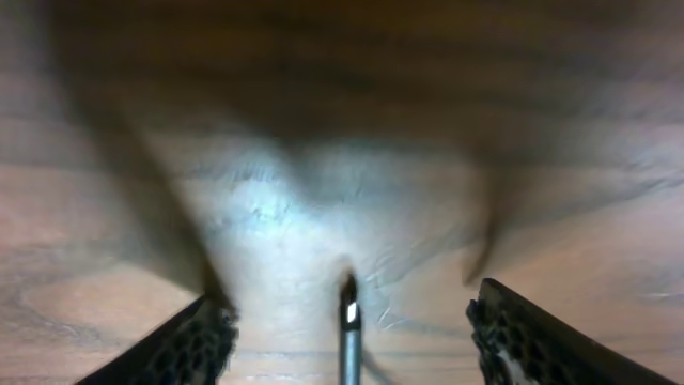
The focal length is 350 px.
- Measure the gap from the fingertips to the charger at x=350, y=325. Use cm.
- 1.5 centimetres.
